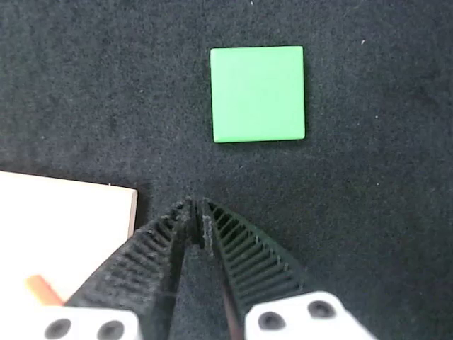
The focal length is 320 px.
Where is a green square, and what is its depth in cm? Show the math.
Position in the image: (258, 94)
Endpoints: (256, 46), (259, 141)
Size in pixels = sqrt((259 - 256)^2 + (141 - 46)^2) = 95 px
Actual size ≈ 3.6 cm
Depth = focal length * actual size / size in pixels = 320 * 3.6 / 95 = 12.1 cm
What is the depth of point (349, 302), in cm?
13.7
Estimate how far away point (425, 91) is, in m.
0.135
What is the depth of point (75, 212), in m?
0.132
